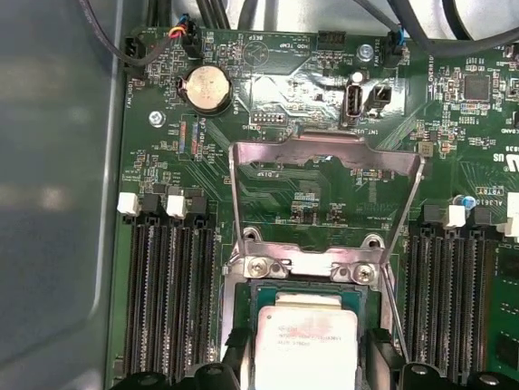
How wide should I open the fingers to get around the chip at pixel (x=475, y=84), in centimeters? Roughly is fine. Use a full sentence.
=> In reality, the chip at pixel (x=475, y=84) is 1 cm wide.
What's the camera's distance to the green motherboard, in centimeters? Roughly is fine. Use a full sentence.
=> The range from the camera to the green motherboard is 16 cm.
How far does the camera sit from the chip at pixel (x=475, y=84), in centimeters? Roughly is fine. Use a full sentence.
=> The range from the camera to the chip at pixel (x=475, y=84) is 16 cm.
